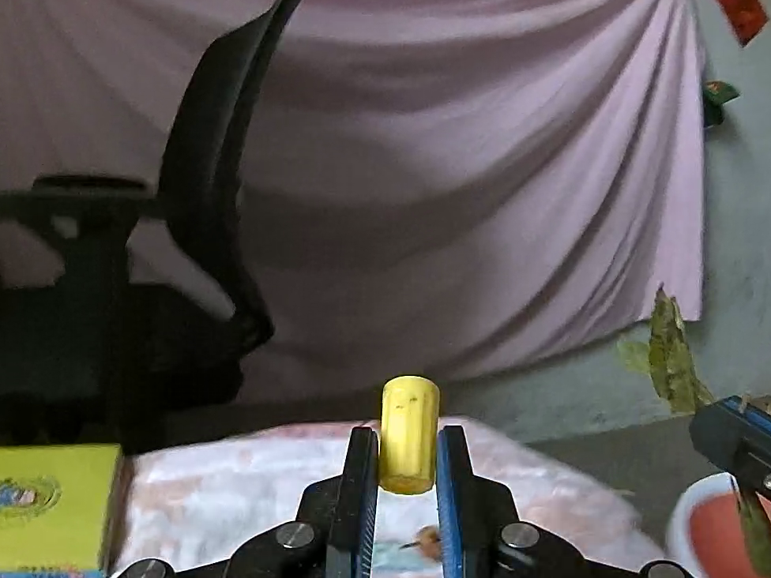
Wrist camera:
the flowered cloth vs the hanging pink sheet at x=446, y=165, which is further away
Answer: the hanging pink sheet
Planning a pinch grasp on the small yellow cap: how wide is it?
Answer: around 0.6 inches
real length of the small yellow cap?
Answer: around 1.2 inches
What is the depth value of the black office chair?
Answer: around 15.5 inches
